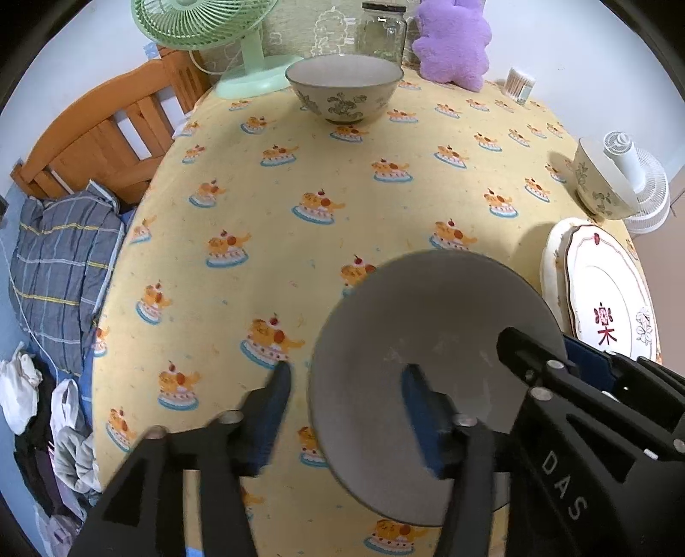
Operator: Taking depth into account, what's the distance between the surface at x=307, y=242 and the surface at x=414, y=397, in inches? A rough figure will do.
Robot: 6 inches
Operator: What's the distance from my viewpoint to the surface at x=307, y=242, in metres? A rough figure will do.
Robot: 0.20 metres
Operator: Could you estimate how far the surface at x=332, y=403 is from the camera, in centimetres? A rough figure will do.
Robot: 10 centimetres
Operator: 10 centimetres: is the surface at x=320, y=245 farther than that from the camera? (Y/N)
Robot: Y
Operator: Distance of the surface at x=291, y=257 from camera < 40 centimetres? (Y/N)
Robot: Y
